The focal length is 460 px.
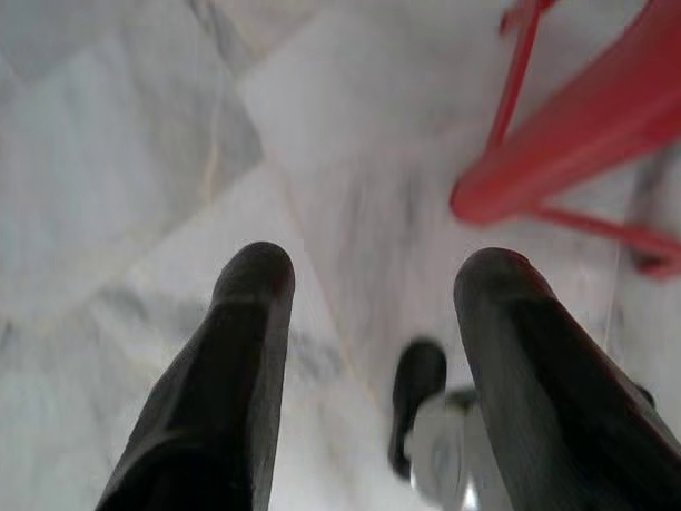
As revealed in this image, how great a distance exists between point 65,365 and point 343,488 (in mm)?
473

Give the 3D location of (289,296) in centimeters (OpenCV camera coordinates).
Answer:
(-1.1, 0.9, 10.1)

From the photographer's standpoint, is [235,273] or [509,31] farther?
[509,31]

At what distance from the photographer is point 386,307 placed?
0.681 metres

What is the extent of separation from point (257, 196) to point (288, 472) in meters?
0.420

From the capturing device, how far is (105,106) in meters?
0.735

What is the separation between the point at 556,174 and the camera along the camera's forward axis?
0.424 metres

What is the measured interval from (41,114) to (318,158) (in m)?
0.473

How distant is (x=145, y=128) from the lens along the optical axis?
2.377 feet

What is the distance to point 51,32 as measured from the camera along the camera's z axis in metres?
0.776

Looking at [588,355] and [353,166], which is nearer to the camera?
[588,355]

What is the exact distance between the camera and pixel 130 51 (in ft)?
2.421

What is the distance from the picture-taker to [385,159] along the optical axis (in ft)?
2.284

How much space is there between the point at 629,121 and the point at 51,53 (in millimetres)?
863

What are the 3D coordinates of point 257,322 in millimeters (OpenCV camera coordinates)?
(-13, 10, 71)

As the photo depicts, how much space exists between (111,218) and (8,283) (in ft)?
0.646

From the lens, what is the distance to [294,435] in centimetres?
67.8

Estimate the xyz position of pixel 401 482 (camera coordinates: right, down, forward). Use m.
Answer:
(0.089, 0.335, 0.666)

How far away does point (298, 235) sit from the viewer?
69.6 centimetres

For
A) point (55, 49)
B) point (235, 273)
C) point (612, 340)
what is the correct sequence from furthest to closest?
1. point (55, 49)
2. point (612, 340)
3. point (235, 273)

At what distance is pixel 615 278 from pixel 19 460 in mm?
961

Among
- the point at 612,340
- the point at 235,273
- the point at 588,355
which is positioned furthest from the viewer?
the point at 612,340

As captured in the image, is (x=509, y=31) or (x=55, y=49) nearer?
(x=509, y=31)
